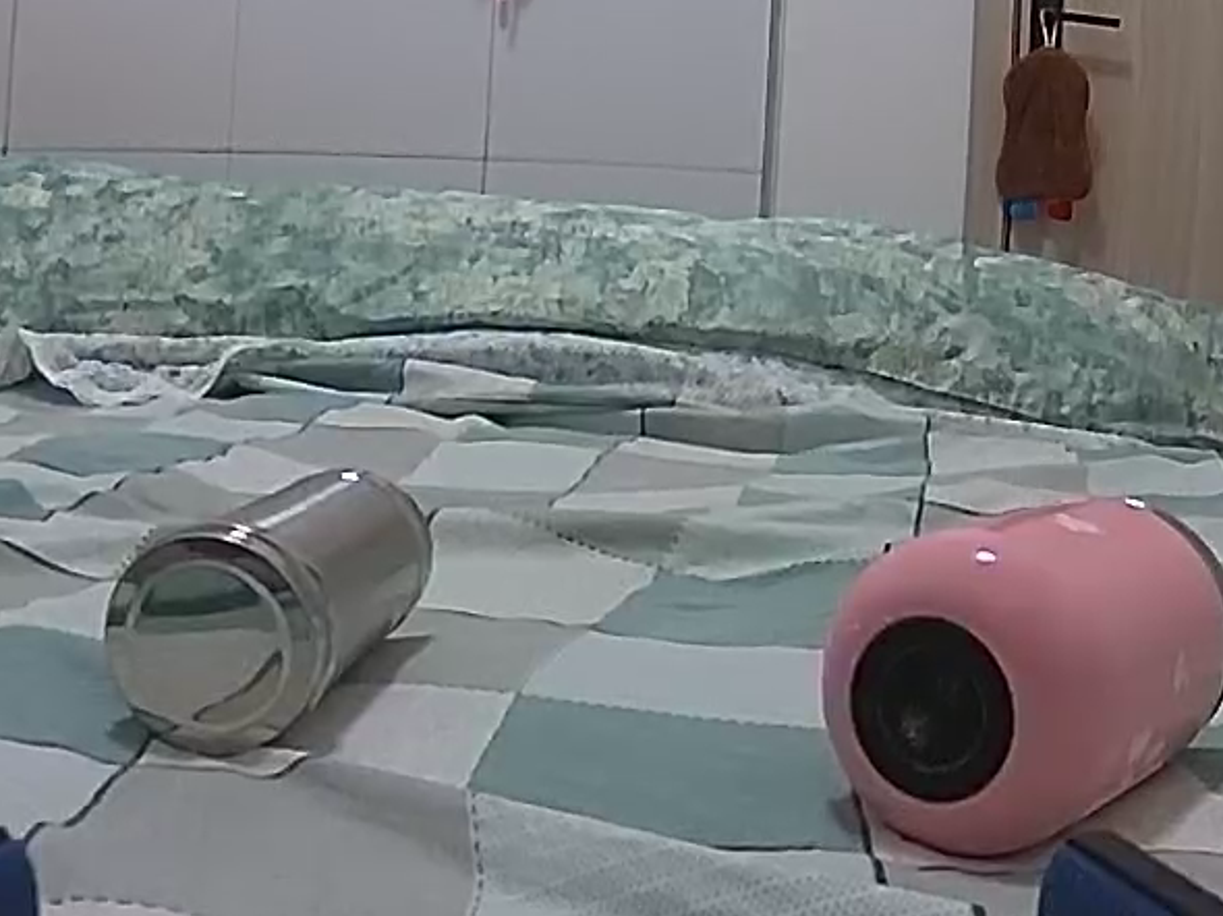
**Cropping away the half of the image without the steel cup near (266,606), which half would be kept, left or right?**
Left

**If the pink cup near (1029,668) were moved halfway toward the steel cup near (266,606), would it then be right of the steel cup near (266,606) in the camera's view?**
Yes

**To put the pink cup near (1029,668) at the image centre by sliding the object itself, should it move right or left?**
Left

